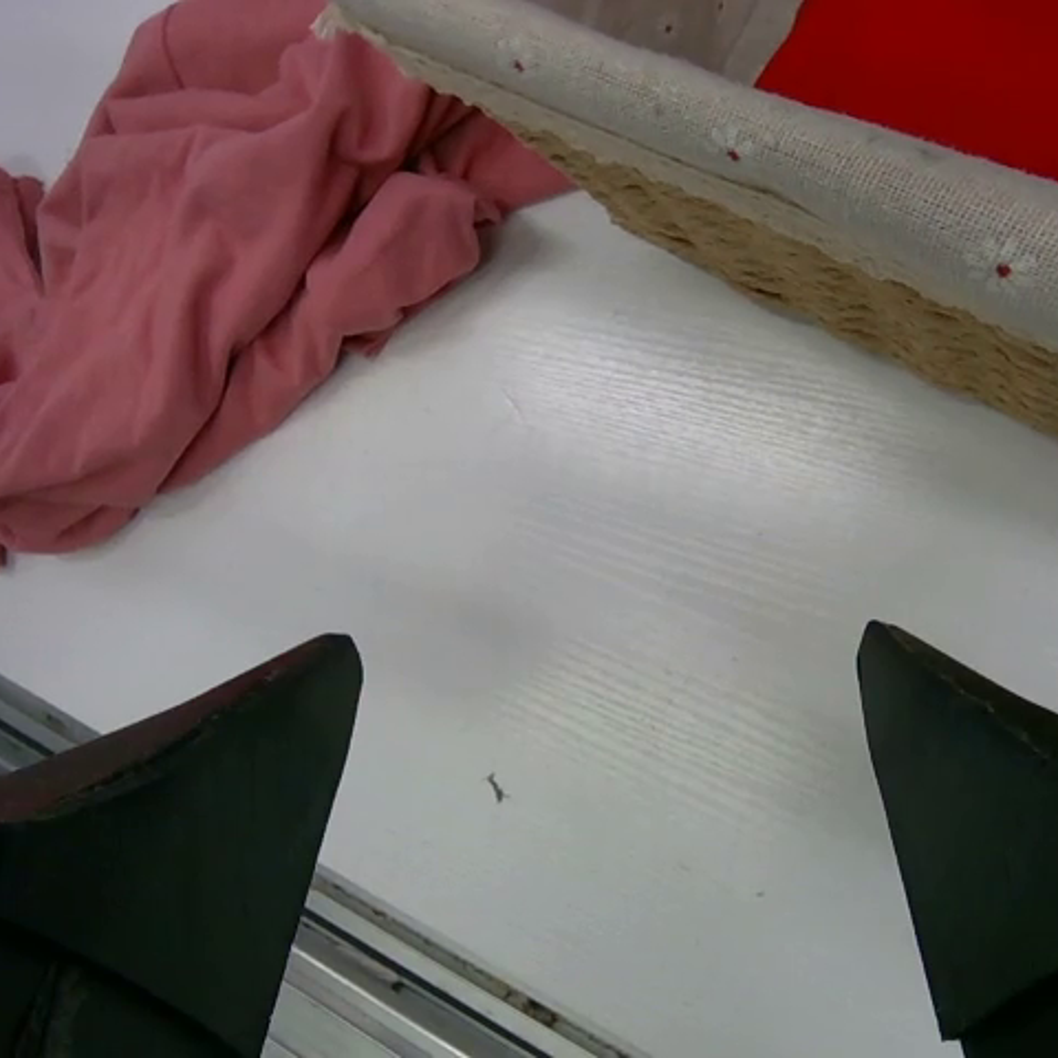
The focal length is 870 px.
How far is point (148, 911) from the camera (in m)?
0.086
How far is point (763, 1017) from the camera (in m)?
0.315
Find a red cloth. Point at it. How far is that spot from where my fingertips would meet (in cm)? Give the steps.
Where the fingertips would meet: pixel (606, 648), depth ~ 14.9 cm
Red cloth: pixel (267, 197), depth ~ 34.6 cm
Ahead = object depth - fingertip depth = 34.6 - 14.9 = 19.7 cm
Right of the fingertips ~ -14.3 cm
Down from the fingertips ~ -15.5 cm
Straight-line distance = sqrt(ahead**2 + right**2 + down**2) = sqrt(19.7**2 + (-14.3)**2 + (-15.5)**2) = 28.9 cm
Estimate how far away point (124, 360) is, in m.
0.387
